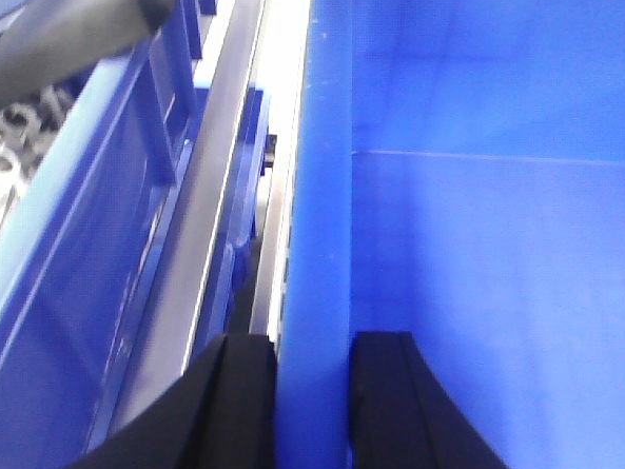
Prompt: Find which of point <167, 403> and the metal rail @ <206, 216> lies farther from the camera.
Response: the metal rail @ <206, 216>

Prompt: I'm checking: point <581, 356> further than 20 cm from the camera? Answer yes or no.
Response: yes

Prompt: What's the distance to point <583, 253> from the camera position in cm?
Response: 30.8 cm

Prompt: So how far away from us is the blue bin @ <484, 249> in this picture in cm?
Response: 30.1 cm

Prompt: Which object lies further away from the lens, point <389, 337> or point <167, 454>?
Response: point <389, 337>

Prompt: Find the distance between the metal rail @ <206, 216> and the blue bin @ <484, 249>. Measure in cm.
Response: 21.0 cm

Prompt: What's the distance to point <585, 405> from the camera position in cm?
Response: 26.7 cm

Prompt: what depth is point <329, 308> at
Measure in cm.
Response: 11.5 cm

